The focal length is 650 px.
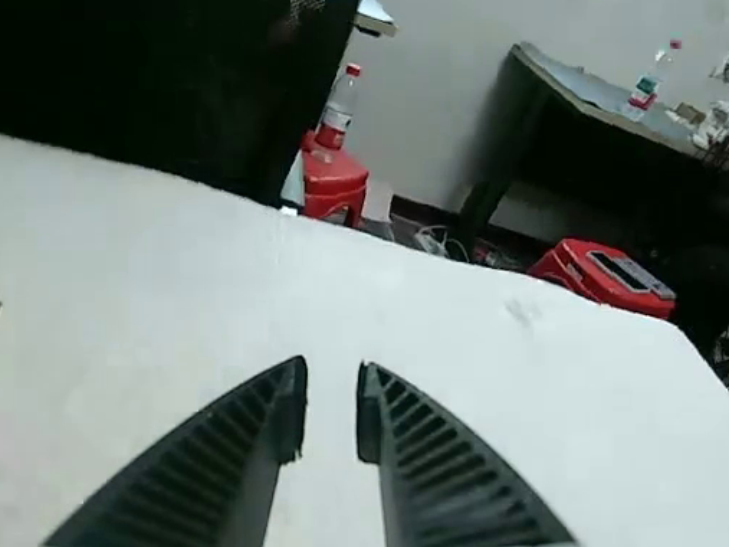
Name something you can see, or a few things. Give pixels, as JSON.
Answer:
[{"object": "red stool", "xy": [332, 174]}]

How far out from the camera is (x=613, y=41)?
6.572 feet

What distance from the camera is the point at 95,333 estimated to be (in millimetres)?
343

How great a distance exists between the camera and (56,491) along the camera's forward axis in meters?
0.262

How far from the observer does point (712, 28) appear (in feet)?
6.454

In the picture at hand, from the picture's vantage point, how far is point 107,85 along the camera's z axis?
59.0cm

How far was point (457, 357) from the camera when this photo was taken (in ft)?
1.516

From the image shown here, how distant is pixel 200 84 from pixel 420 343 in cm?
33.4

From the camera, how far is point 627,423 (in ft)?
1.577

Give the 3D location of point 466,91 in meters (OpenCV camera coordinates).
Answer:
(0.325, -0.581, 2.101)

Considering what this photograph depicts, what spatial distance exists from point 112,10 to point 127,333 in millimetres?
339

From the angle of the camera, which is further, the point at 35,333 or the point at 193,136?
the point at 193,136

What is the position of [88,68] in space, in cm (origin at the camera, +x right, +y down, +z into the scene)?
(-24.9, -18.5, 57.7)

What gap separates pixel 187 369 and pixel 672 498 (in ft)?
1.034

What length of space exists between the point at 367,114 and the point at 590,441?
71.68 inches

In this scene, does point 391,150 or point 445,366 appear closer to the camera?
point 445,366

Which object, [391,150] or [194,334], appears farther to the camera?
[391,150]

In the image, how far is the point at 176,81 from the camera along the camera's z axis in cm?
60.1
